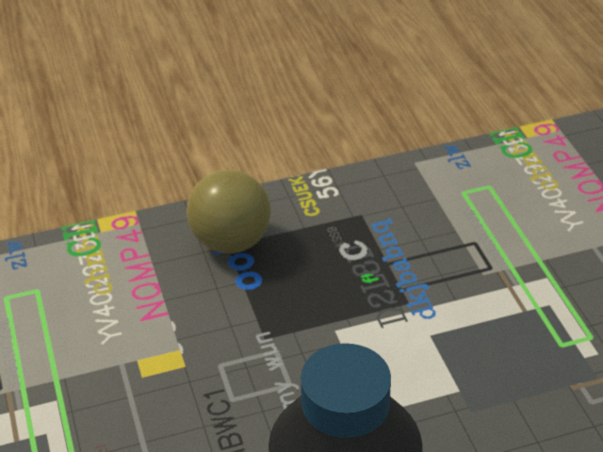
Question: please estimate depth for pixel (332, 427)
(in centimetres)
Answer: The camera depth at pixel (332, 427) is 38.8 centimeters.

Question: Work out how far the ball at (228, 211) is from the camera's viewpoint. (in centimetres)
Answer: From the lens, the ball at (228, 211) is about 58.2 centimeters away.

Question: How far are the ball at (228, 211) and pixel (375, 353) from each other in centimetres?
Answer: The direct distance between the ball at (228, 211) and pixel (375, 353) works out to 19.9 centimeters.

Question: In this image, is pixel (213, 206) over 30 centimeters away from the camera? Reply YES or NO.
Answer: YES

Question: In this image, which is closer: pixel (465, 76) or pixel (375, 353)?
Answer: Of pixel (465, 76) and pixel (375, 353), the lower depth value goes to pixel (375, 353).

